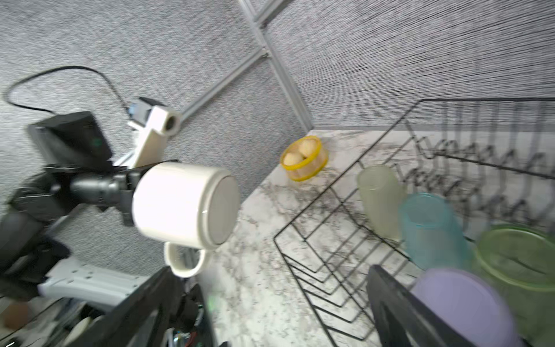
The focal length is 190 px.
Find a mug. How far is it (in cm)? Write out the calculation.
Pixel: (186, 205)
Opposite edges: (155, 165), (220, 244)
Apparent size = sqrt((220 - 155)^2 + (244 - 165)^2) = 102 px
Real size: about 10.5 cm
Distance from the camera = focal length * real size / apparent size = 190 * 10.5 / 102 = 19.6 cm
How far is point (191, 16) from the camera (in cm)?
67.7
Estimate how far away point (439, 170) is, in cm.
42.3
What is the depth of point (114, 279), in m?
0.415
